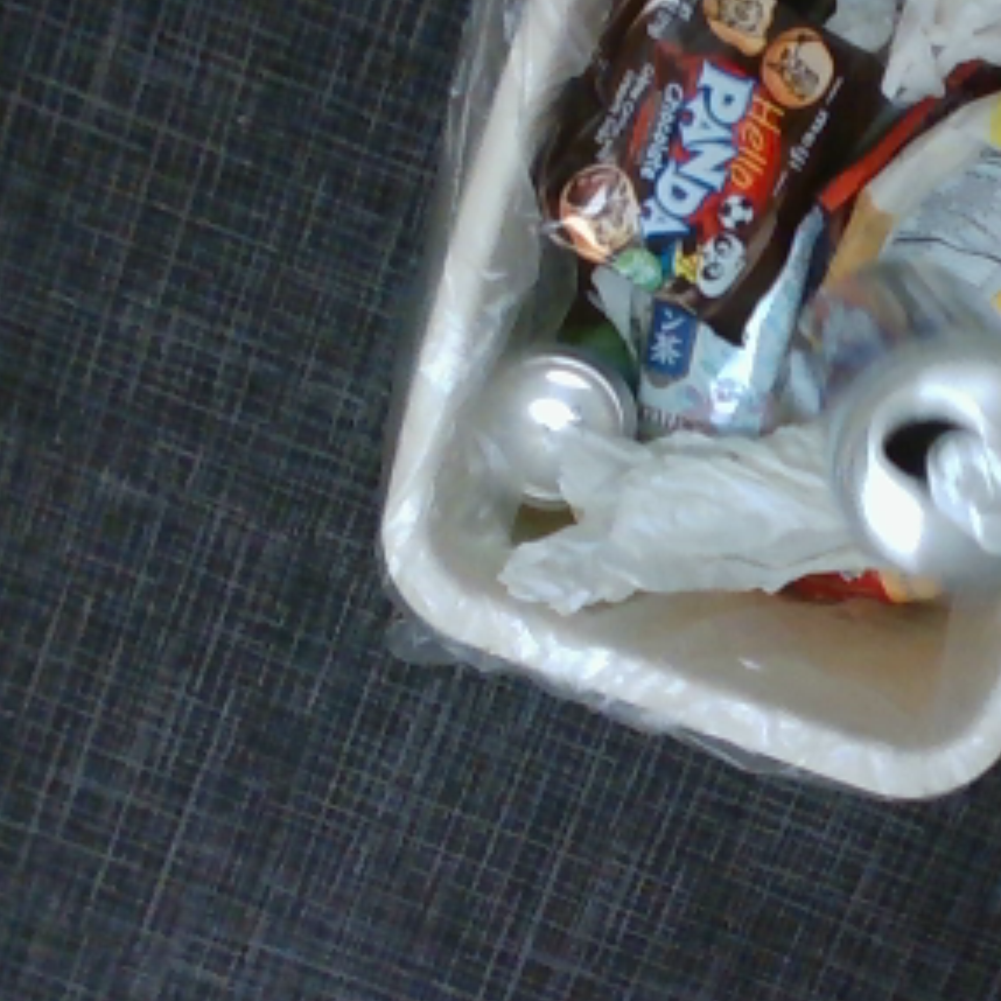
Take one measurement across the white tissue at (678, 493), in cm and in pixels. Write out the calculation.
Real size ≈ 5.3 cm
Opposite edges: (672, 436), (688, 589)
Size in the image = √((688 - 672)² + (589 - 436)²) = 154 px
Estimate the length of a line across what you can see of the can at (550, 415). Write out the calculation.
Real size ≈ 5.3 cm
Opposite edges: (496, 470), (603, 364)
Size in the image = √((603 - 496)² + (470 - 364)²) = 151 px
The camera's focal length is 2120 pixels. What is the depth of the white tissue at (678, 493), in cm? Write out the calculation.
Distance from the camera = focal length × real size / size in the image = 2120 × 5.3 / 154 = 73.0 cm
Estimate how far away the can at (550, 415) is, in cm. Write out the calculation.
Distance from the camera = focal length × real size / size in the image = 2120 × 5.3 / 151 = 74.4 cm
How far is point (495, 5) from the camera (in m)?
0.678
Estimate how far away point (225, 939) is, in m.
1.192
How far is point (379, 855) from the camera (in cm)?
117.1
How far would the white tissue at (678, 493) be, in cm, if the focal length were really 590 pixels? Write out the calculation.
Distance from the camera = focal length × real size / size in the image = 590 × 5.3 / 154 = 20.3 cm
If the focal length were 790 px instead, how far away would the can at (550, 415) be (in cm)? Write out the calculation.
Distance from the camera = focal length × real size / size in the image = 790 × 5.3 / 151 = 27.7 cm
